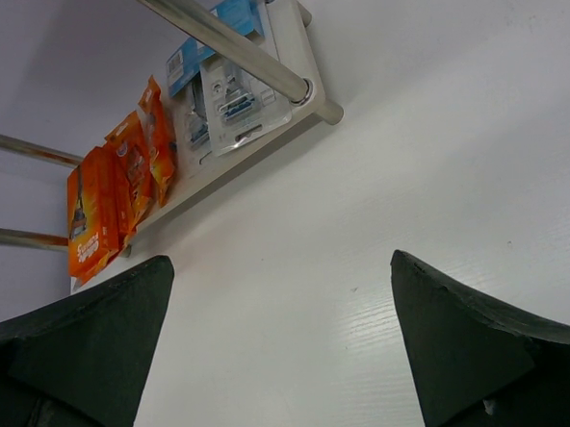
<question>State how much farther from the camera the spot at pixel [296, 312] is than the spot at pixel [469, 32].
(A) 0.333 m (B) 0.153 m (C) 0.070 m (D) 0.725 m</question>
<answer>C</answer>
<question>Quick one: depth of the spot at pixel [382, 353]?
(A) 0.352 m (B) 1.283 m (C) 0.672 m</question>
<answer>A</answer>
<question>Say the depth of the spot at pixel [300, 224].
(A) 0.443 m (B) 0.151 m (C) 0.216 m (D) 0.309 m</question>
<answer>A</answer>
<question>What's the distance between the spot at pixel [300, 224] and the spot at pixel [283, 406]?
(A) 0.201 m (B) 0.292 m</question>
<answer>A</answer>
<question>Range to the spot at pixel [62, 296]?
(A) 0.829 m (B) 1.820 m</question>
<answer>A</answer>
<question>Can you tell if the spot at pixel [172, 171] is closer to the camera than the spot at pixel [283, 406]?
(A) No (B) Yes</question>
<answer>A</answer>
